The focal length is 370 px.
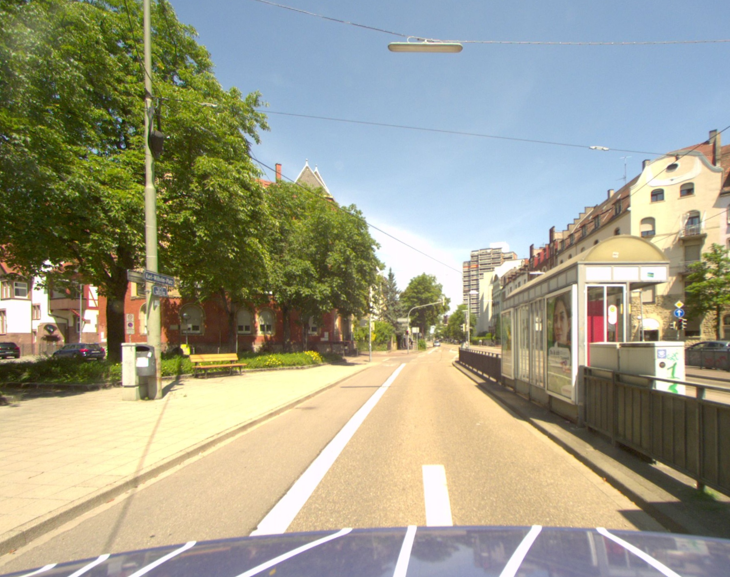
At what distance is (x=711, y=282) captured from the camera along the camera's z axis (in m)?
27.6

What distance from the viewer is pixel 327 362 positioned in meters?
22.8

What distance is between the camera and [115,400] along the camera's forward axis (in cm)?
984

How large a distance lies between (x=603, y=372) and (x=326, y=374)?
13.6 m

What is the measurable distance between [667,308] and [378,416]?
131 feet

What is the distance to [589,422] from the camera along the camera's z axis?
476 centimetres

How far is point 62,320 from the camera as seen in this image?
46.9 m

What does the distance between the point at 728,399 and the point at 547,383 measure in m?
6.67

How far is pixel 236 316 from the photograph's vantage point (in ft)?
120

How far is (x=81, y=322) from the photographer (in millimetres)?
38604

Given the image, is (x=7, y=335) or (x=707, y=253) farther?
(x=7, y=335)

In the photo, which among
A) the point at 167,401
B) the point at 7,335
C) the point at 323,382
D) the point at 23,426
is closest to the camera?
the point at 23,426

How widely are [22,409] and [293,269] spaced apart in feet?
42.8

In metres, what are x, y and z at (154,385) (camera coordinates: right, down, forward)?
(-4.82, 2.32, 9.08)

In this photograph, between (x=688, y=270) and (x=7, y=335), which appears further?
(x=7, y=335)

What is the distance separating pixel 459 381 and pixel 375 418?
723cm

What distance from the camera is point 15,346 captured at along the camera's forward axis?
1557 inches

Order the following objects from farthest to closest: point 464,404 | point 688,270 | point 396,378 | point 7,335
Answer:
point 7,335
point 688,270
point 396,378
point 464,404

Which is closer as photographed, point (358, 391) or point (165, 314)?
point (358, 391)

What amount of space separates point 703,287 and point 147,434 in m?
39.5

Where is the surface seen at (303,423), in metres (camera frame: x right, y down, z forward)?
(-1.22, 2.78, 7.47)

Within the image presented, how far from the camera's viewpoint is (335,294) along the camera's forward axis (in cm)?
2388

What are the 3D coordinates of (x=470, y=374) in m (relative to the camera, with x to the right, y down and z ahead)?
(4.66, 3.75, 15.21)
